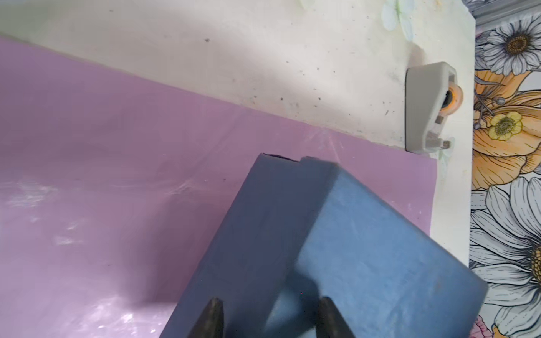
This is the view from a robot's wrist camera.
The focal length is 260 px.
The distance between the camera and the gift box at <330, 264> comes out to 96 mm.
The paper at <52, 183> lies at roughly 143 mm from the camera.
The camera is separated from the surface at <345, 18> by 295 mm.
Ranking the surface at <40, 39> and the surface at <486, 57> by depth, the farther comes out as the surface at <486, 57>.
